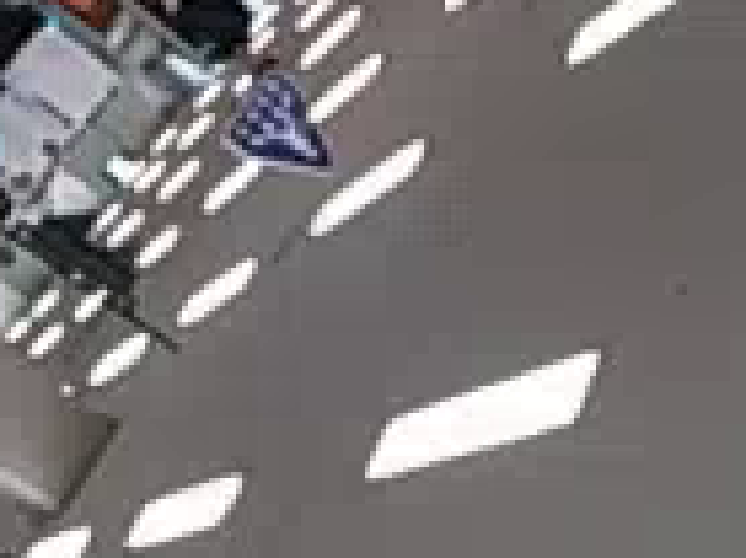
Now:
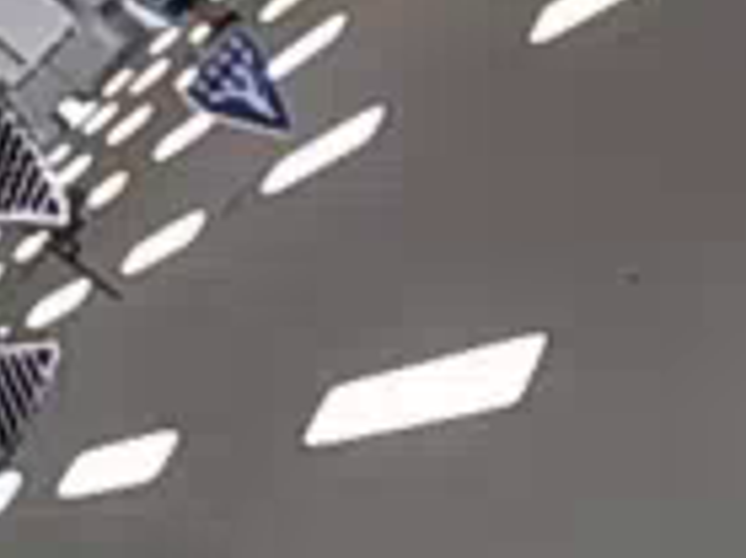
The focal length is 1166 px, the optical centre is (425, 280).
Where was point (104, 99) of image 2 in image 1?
[152, 156]
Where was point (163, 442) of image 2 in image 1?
[227, 487]
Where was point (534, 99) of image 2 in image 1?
[574, 118]
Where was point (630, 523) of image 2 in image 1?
[696, 533]
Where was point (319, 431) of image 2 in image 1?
[379, 465]
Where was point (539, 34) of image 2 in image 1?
[575, 56]
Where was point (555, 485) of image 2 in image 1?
[618, 501]
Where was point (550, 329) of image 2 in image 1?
[604, 346]
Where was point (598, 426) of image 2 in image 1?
[658, 439]
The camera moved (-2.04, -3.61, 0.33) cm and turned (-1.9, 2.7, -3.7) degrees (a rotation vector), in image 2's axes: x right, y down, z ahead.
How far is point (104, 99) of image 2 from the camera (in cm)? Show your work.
Same point in image 1: (152, 156)
Lens distortion: small
With the camera's turn undone = (152, 156) rotated by (1.9, -2.7, 3.7) degrees = (102, 96)
Shift in y = 96 - 99 = -3 px, too small to triangulate
Estimated depth ≈ 1036.1 cm
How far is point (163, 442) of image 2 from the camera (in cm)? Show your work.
Same point in image 1: (227, 487)
Lens distortion: small
With the camera's turn undone = (227, 487) rotated by (1.9, -2.7, 3.7) degrees = (159, 434)
Shift in y = 434 - 442 = -8 px, too small to triangulate
Estimated depth ≈ 531.4 cm
